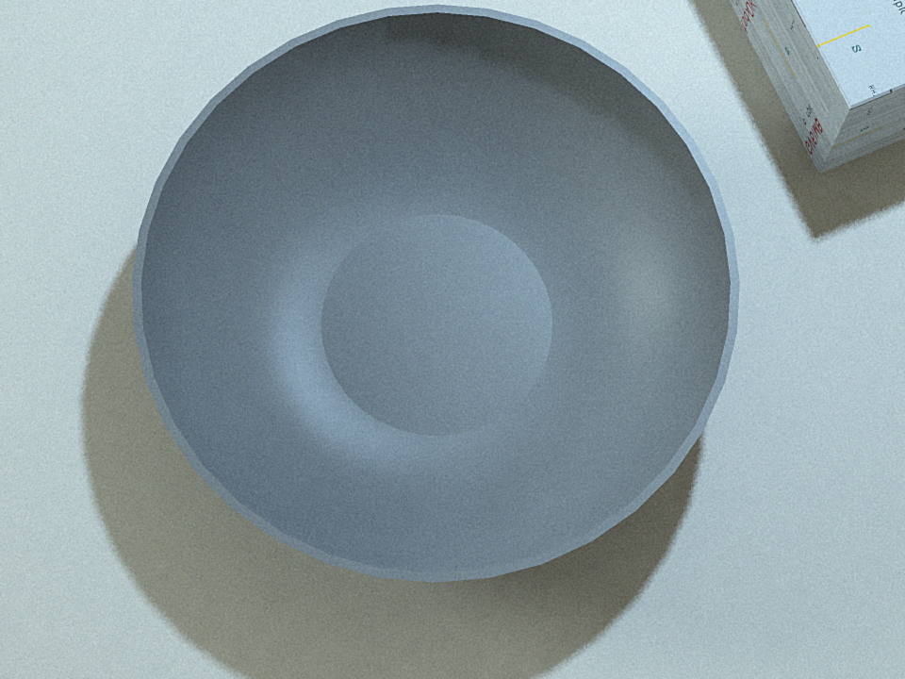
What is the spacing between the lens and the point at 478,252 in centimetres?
71.0

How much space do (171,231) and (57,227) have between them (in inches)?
2.41

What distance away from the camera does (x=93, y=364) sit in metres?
0.702

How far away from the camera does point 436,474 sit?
68.5 cm

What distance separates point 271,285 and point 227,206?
31 mm

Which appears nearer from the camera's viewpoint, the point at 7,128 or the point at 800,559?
the point at 800,559

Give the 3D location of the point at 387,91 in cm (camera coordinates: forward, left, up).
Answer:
(70.7, 2.3, 8.6)

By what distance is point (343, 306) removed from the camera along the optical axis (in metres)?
0.704

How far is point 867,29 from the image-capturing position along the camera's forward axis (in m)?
0.673

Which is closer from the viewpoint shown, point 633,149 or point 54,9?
point 633,149

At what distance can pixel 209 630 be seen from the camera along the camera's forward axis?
0.676 m

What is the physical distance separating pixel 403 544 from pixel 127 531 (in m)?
0.098

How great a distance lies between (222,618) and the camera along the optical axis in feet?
2.221

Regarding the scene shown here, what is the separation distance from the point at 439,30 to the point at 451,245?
7.5 cm

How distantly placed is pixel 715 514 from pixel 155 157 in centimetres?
23.5

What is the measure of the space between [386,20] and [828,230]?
173 mm

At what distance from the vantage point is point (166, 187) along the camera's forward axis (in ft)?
2.196

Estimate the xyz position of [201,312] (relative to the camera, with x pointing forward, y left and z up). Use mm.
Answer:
(685, 85, 9)

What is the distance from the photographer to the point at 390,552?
65.3cm

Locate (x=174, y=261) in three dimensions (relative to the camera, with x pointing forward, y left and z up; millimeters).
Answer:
(678, 93, 26)
